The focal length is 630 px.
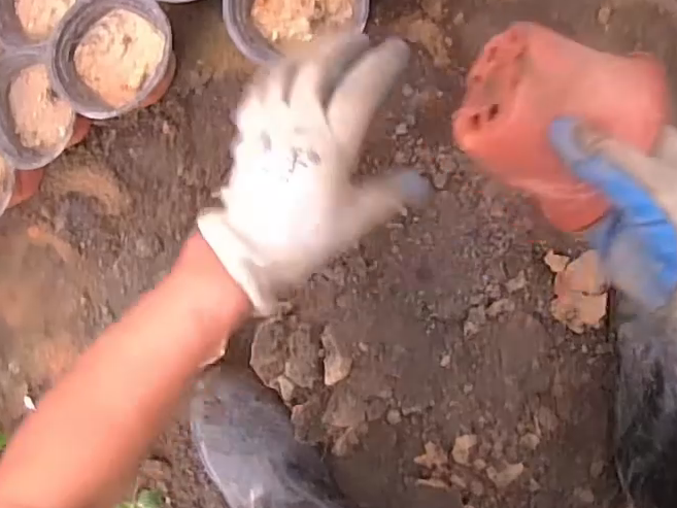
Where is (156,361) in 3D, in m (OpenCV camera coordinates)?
(-0.098, 0.057, 0.326)

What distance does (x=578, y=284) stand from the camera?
48.5 cm

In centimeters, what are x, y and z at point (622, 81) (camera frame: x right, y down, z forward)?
(13.3, -8.2, 26.8)

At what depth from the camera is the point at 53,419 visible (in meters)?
0.309

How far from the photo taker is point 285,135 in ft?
1.120

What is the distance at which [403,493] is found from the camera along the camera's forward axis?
1.733 ft

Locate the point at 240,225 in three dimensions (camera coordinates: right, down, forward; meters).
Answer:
(-0.054, -0.016, 0.347)

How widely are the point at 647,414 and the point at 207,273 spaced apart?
334 mm

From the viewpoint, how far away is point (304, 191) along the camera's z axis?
335 millimetres

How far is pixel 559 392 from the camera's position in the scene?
485 mm

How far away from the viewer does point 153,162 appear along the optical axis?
526 mm

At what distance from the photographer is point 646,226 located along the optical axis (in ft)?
0.827

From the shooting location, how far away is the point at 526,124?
0.895ft

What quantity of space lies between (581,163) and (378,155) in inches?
9.62
